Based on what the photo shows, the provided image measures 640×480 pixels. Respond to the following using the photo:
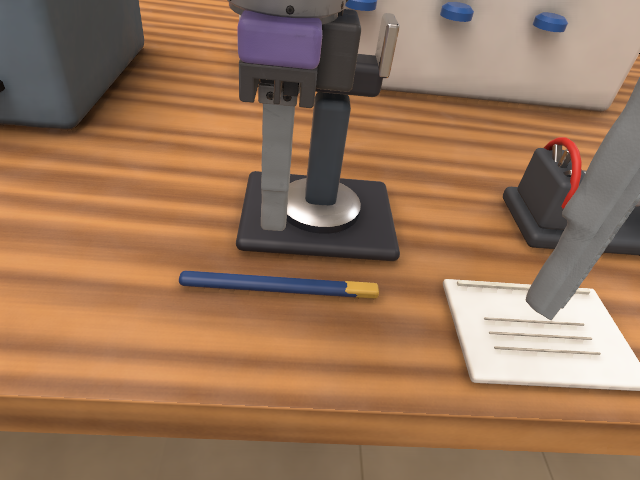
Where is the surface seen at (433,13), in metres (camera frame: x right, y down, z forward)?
(0.160, -0.318, 0.637)

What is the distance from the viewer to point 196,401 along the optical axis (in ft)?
0.97

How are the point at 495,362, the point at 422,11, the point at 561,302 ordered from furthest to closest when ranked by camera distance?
the point at 422,11
the point at 495,362
the point at 561,302

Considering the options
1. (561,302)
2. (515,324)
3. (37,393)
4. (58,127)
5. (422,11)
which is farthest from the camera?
(422,11)

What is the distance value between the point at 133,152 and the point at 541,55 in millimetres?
593

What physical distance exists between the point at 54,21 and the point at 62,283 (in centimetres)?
28.3

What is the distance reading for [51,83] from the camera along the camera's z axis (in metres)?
0.49

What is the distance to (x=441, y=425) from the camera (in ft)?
1.04

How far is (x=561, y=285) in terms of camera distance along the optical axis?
145 mm

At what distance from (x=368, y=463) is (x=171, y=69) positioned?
3.006ft

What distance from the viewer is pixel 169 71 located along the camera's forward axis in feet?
2.26

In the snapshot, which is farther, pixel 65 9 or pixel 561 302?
pixel 65 9

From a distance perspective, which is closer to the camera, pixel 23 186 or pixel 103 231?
pixel 103 231

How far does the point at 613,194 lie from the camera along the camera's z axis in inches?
4.83

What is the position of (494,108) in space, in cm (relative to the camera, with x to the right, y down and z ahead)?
(27.4, -20.6, 71.1)

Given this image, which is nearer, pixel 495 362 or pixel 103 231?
pixel 495 362

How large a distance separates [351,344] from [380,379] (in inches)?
1.36

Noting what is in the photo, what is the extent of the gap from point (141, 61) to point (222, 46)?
5.91 inches

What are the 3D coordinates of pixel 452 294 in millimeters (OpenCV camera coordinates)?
(112, 46, 384)

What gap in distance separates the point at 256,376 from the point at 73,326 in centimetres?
14.0

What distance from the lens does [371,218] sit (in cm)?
44.2

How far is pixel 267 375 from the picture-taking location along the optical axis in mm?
317

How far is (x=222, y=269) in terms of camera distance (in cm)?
38.9
